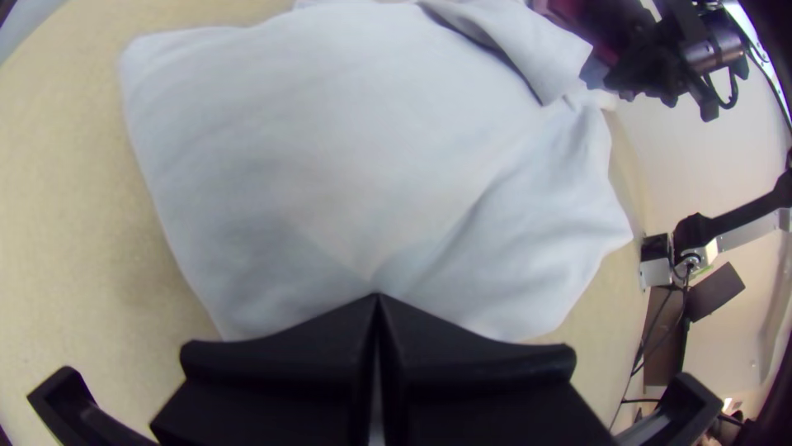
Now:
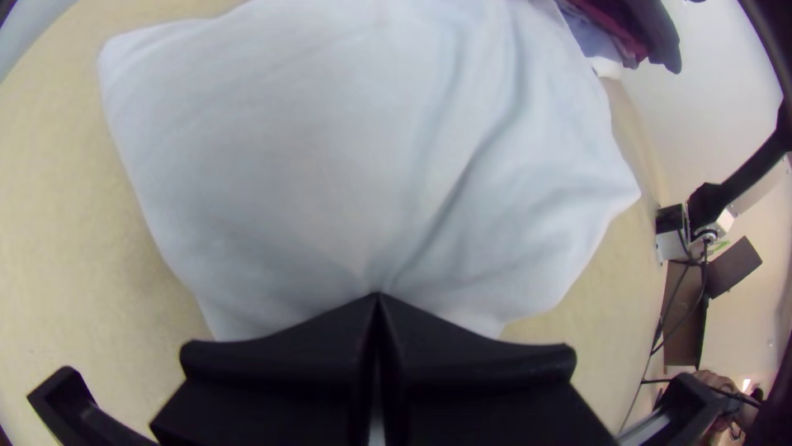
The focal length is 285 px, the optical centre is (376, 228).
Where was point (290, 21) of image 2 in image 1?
[321, 53]
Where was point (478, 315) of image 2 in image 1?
hidden
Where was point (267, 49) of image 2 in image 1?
[298, 80]
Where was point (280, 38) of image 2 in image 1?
[311, 70]
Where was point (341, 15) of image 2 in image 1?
[369, 51]
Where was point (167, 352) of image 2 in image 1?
hidden
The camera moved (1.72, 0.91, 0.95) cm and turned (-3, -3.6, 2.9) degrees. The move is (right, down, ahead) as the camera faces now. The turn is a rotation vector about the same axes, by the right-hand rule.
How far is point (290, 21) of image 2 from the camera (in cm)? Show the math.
Same point in image 1: (321, 53)
Lens distortion: too large to triangulate
Estimated depth ~ 10.5 cm
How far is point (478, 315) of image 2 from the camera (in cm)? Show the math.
Same point in image 1: hidden, so can't triangulate
Estimated depth ~ 12.6 cm
